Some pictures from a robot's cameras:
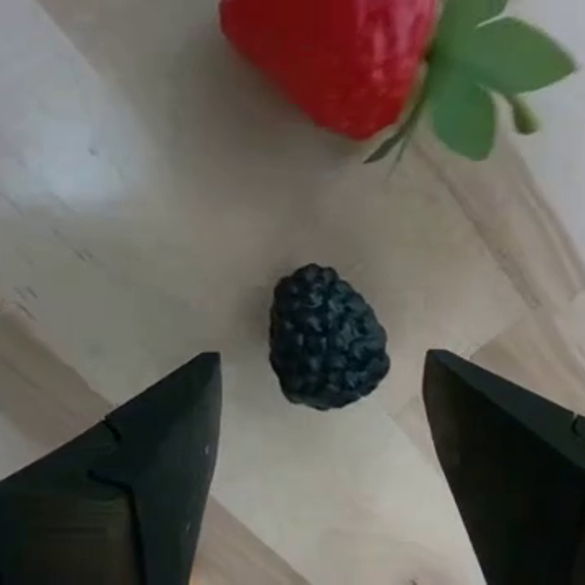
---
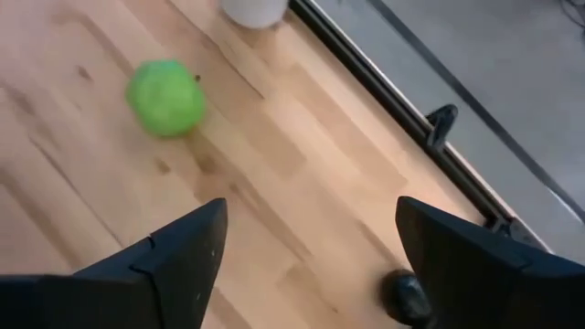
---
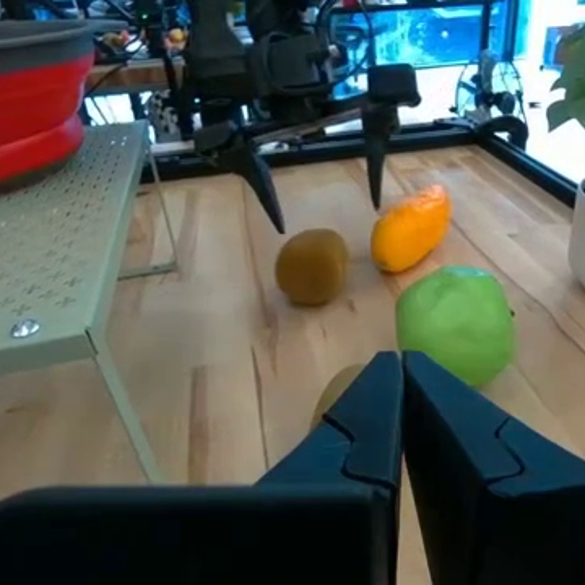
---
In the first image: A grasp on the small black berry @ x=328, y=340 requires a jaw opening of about 0.02 metres.
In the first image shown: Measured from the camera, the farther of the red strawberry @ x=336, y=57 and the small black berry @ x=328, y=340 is the small black berry.
